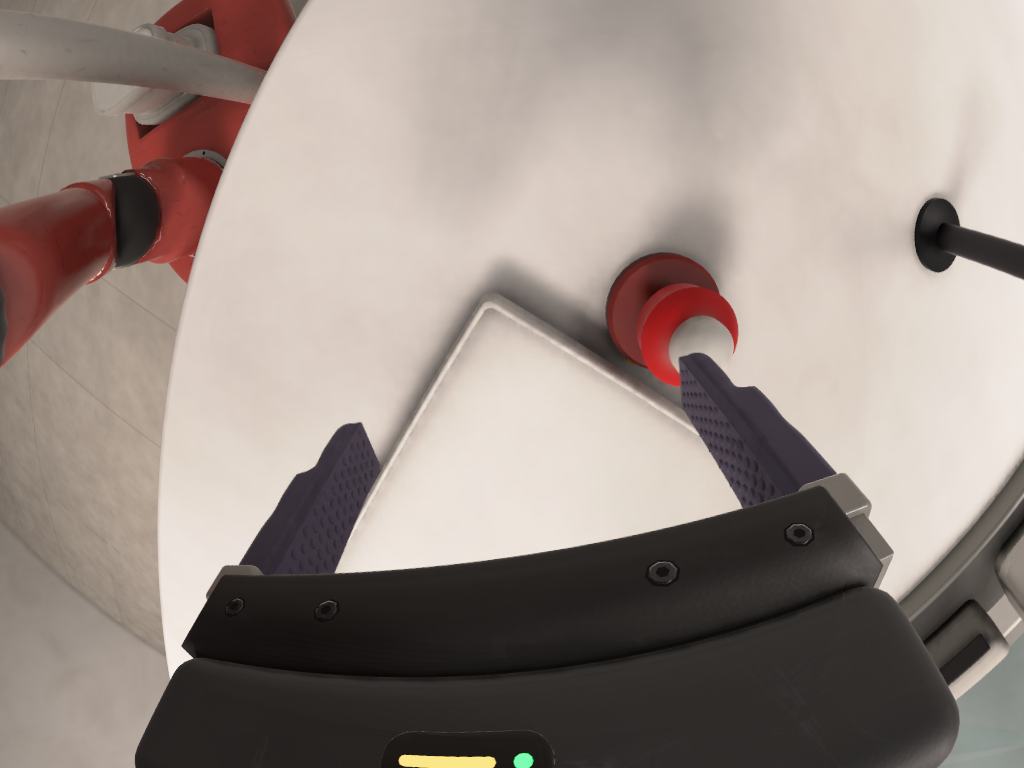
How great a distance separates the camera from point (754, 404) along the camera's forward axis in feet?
0.342

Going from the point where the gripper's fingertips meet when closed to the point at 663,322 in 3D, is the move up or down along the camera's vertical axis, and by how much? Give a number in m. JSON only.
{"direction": "up", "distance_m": 0.037}

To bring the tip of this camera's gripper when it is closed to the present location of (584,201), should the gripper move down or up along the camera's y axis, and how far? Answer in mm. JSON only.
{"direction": "up", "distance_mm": 101}

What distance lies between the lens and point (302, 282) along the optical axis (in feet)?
0.751

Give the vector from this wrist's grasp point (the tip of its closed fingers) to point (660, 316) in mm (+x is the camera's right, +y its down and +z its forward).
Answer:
(60, -39, 30)

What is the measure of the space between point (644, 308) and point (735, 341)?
4.5cm

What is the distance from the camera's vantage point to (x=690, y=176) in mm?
201

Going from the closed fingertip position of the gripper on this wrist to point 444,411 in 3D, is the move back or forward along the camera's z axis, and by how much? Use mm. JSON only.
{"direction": "forward", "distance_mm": 106}

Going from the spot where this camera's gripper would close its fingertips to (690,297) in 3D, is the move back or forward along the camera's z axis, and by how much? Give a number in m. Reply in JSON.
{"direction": "forward", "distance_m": 0.026}

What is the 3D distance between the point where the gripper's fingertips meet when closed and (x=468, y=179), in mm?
126

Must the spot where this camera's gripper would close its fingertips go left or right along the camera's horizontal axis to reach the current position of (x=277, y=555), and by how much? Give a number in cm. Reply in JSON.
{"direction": "left", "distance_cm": 6.0}

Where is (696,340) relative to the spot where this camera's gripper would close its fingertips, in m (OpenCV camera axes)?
(0.071, -0.028, 0.017)

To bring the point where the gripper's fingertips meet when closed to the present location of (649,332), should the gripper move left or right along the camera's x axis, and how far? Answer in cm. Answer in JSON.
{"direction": "right", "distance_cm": 5.6}

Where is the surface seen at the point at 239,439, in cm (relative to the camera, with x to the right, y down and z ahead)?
(-19.1, 3.9, 27.6)

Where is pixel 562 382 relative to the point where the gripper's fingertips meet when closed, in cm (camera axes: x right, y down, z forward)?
(2.5, -1.2, 9.6)

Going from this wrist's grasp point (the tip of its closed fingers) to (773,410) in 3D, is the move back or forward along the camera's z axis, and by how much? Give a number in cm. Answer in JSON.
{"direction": "back", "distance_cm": 5.2}

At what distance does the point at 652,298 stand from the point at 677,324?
2.3 cm

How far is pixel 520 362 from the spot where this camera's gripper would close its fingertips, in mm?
95

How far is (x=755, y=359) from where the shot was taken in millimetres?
243

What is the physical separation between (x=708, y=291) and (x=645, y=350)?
3.9cm
